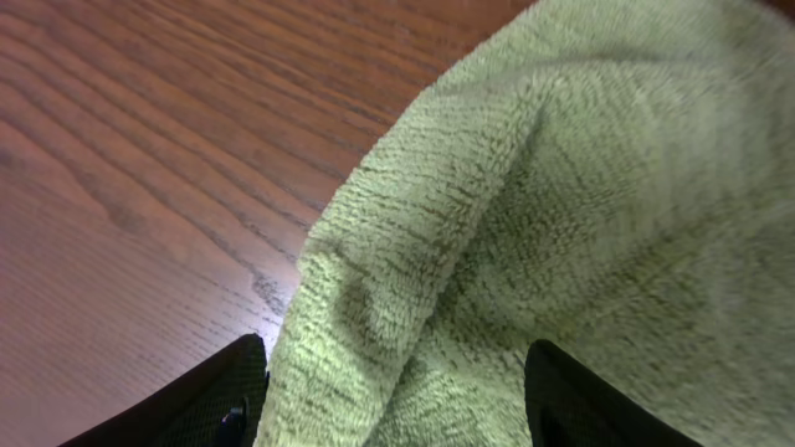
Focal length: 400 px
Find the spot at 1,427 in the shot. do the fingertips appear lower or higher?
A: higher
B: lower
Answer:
A
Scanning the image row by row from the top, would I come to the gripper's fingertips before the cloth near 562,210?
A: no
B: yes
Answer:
A
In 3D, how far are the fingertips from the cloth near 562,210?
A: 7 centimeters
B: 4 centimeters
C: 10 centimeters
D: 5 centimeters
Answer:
A
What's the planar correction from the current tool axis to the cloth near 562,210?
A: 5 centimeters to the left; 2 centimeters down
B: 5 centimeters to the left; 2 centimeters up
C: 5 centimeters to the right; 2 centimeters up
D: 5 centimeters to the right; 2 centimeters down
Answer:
C
